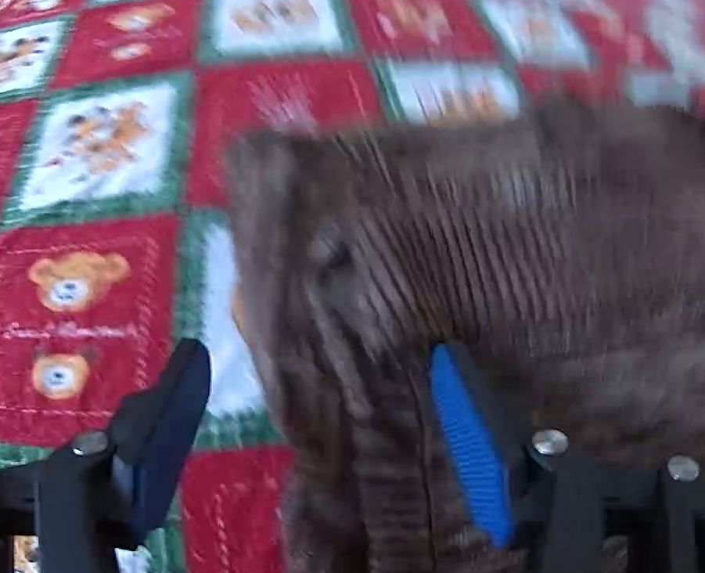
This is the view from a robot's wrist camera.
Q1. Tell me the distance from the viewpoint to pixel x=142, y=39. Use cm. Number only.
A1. 28.6

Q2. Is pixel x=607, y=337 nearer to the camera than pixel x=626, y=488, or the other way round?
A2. pixel x=626, y=488

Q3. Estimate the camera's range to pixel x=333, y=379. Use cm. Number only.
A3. 17.2

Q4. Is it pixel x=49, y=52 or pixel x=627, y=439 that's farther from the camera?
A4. pixel x=49, y=52

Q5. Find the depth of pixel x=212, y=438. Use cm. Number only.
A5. 16.6

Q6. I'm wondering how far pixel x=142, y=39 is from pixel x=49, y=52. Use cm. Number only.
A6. 7.7

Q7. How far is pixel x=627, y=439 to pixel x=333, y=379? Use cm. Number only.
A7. 12.3

